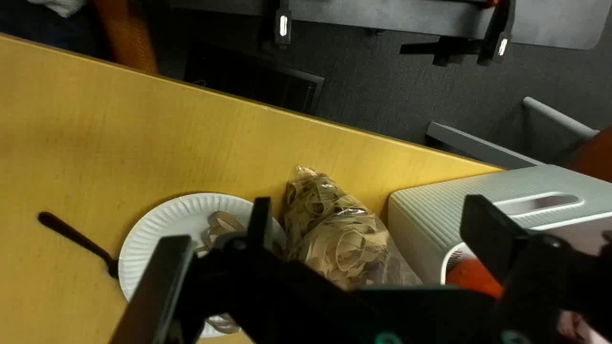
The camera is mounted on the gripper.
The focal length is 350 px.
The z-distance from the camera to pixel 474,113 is 56.7 in.
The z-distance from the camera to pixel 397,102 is 52.7 in.
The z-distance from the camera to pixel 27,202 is 16.1 in.
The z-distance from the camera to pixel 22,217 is 16.3 in.
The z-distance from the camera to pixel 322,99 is 50.1 in.
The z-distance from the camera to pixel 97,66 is 14.9 in.
